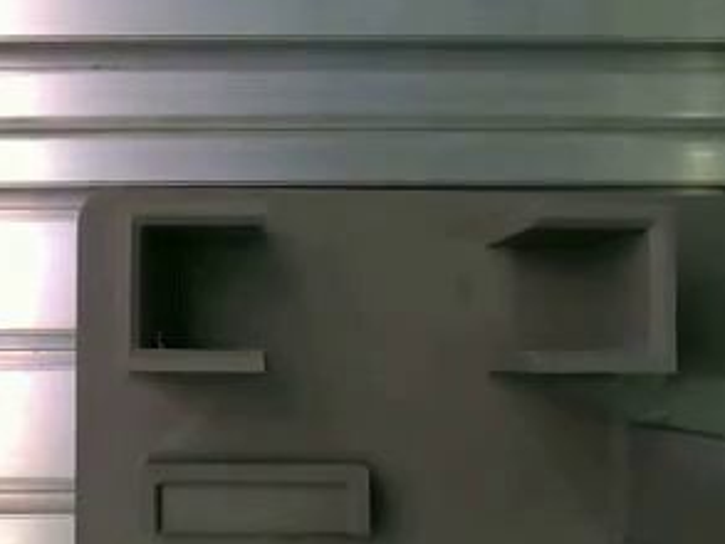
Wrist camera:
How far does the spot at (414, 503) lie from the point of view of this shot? Close to 25.9 centimeters.
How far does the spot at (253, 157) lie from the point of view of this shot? Close to 26.8 centimeters.
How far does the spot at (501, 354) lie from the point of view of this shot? Close to 26.4 centimeters.
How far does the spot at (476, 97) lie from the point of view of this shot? Close to 27.8 centimeters.
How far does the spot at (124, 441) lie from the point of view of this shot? Close to 24.9 centimeters.
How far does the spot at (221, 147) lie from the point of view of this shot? Close to 26.6 centimeters.
